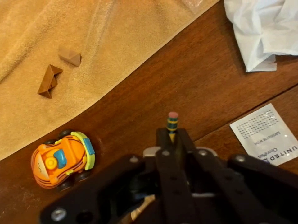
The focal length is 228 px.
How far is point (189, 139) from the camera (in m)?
0.149
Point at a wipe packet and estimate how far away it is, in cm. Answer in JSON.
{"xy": [268, 135], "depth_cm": 32.3}
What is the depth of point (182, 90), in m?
0.376
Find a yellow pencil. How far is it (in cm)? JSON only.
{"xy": [172, 124], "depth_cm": 16.5}
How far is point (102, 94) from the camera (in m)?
0.427
